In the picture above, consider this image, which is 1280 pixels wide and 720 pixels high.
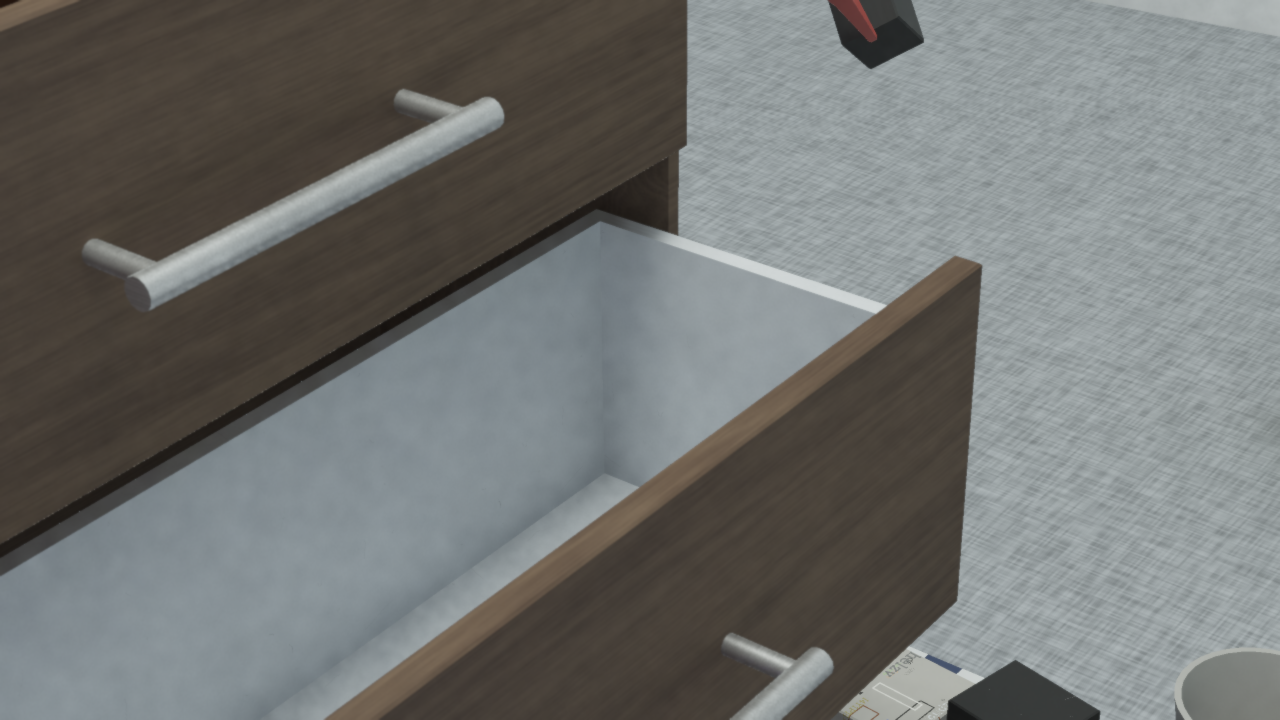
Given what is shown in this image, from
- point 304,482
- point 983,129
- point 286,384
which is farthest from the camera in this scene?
point 983,129

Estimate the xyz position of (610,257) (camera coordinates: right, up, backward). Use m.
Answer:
(-0.012, 0.042, -0.957)

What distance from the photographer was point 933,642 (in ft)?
8.503

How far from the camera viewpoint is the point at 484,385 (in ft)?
3.022

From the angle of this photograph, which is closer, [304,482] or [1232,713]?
[304,482]

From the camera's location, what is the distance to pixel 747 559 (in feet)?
2.546

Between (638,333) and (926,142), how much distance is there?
2.825 meters

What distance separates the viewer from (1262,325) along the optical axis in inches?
126.30

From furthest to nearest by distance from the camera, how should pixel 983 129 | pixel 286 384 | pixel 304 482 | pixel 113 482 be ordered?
pixel 983 129 → pixel 286 384 → pixel 113 482 → pixel 304 482

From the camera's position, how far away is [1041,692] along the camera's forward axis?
104.4cm

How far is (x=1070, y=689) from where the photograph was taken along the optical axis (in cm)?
251.8

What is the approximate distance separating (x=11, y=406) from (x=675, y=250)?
33.1 cm

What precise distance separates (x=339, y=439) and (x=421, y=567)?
8.8cm

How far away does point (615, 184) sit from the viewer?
2.913ft

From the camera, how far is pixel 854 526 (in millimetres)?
835

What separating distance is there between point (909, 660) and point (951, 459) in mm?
272

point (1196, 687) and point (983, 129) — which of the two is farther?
point (983, 129)

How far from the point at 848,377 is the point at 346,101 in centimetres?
19.3

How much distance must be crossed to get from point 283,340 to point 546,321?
7.86 inches

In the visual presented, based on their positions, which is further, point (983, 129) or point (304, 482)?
point (983, 129)

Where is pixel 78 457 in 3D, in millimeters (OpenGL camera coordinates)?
(-168, -29, -699)

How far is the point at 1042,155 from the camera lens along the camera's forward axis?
368.7 centimetres

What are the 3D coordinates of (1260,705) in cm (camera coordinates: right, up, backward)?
(28.1, -15.6, -105.9)
